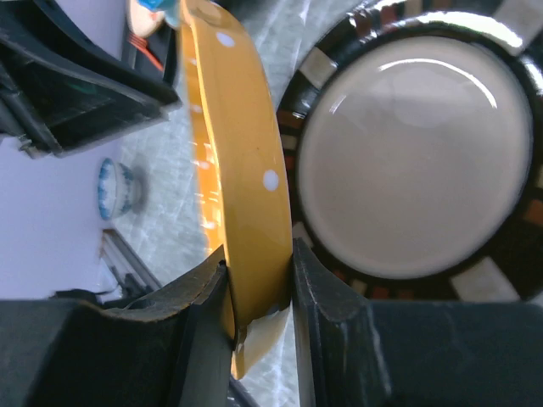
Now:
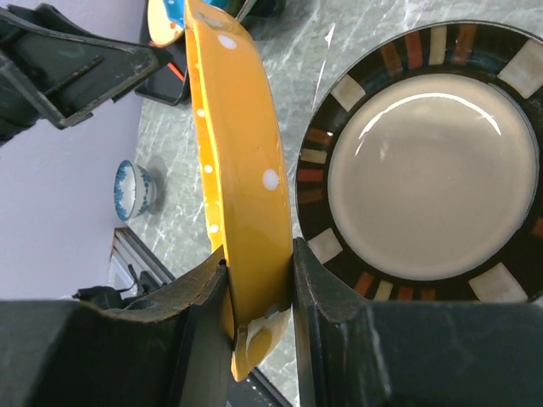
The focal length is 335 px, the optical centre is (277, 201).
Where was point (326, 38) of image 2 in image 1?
[301, 15]
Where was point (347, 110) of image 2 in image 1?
[317, 88]
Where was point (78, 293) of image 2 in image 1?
[56, 295]
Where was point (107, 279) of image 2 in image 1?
[95, 281]
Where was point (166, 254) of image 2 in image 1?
[150, 255]
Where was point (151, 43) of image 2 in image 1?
[134, 37]
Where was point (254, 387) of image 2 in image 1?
[232, 399]
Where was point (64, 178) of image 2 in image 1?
[48, 178]
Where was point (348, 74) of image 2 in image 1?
[317, 46]
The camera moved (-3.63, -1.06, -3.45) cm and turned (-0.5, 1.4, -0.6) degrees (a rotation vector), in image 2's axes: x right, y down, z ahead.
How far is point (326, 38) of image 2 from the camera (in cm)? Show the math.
In image 1: (301, 15)
Lens distortion: small
Corrected for the turn = (301, 15) rotated by (0.5, -1.4, 0.6) degrees = (295, 12)
Disparity in x = 295 − 326 = -31 px
Pixels from centre = 295 − 277 = 18 px
Depth = (focal length × move right − pixels from centre × move ahead) / disparity = (335 × (-3.63) − 18 × (-3.45)) / (-31) = (-1216.05 − (-62.1)) / (-31) = -1153.95 / (-31) = 37.2 cm
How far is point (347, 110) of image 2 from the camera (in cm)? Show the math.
In image 1: (317, 88)
Lens distortion: small
Corrected for the turn = (317, 88) rotated by (0.5, -1.4, 0.6) degrees = (310, 85)
Disparity in x = 310 − 347 = -37 px
Pixels from centre = 310 − 277 = 33 px
Depth = (focal length × move right − pixels from centre × move ahead) / disparity = (335 × (-3.63) − 33 × (-3.45)) / (-37) = (-1216.05 − (-113.85)) / (-37) = -1102.2 / (-37) = 29.8 cm
